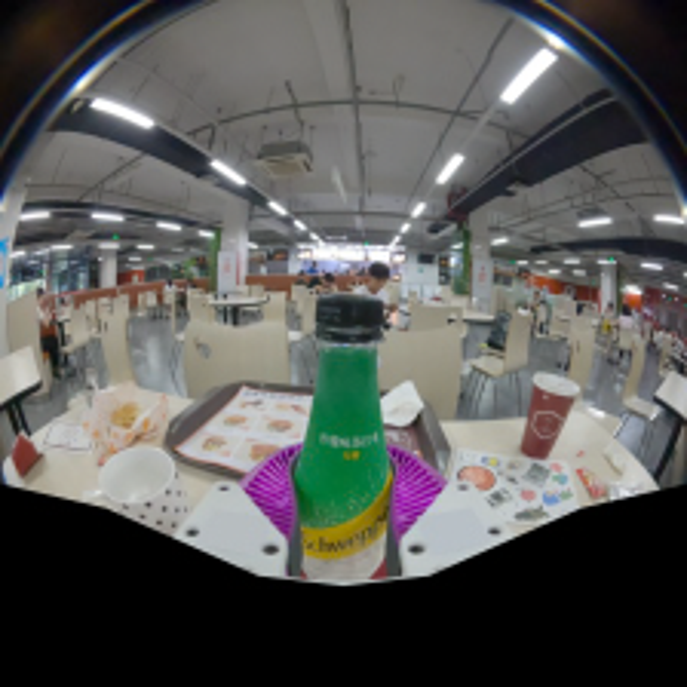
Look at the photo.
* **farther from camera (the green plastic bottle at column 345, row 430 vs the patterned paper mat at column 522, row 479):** the patterned paper mat
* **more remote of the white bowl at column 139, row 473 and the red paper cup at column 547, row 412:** the red paper cup
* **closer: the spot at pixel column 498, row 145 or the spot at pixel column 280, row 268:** the spot at pixel column 498, row 145
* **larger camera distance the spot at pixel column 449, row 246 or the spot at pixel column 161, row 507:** the spot at pixel column 449, row 246
